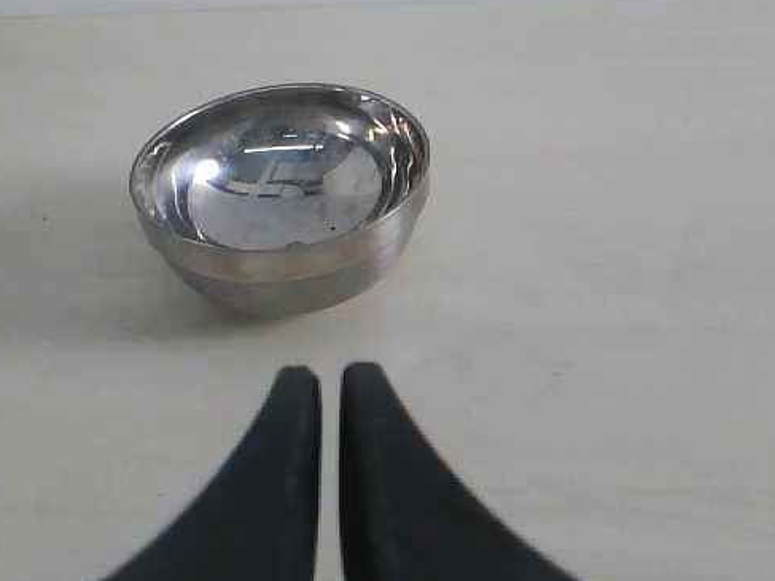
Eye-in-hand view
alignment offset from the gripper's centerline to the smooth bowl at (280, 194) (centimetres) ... left 2; down 6
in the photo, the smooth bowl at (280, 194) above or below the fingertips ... above
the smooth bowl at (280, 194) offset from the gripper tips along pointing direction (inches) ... 11
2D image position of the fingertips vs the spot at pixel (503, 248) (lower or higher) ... lower
